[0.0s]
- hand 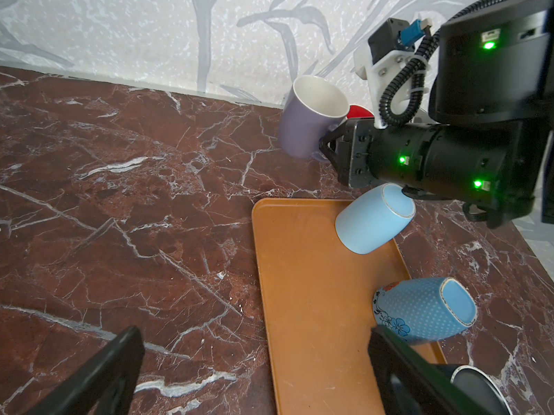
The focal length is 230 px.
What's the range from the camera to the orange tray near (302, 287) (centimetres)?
The depth is 35.7 cm.
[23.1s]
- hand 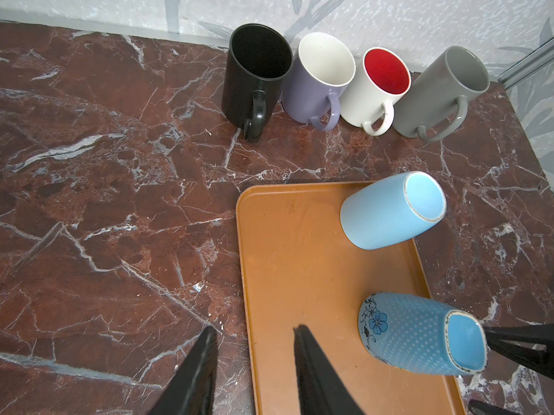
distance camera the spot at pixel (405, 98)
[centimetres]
Roughly 42.5 cm from the viewpoint.
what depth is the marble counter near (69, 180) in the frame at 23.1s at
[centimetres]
25.9 cm or so.
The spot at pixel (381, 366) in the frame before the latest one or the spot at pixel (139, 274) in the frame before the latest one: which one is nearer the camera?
Pretty sure it's the spot at pixel (381, 366) in the frame before the latest one.
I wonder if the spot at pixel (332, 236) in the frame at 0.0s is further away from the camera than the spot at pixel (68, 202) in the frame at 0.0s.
yes
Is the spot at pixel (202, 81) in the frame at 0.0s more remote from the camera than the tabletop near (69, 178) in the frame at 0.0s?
yes
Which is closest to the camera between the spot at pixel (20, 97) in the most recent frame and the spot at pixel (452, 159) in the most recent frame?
It's the spot at pixel (20, 97) in the most recent frame.
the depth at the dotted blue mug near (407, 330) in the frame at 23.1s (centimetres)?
It's about 26.3 cm away.
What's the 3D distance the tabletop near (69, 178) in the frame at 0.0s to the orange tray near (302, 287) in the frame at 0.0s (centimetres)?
Roughly 37.6 cm in a straight line.
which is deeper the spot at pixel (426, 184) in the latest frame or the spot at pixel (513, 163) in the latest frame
The spot at pixel (513, 163) in the latest frame is further away.
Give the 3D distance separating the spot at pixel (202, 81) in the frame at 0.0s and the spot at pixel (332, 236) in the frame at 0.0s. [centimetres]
Looks like 41.3 cm.
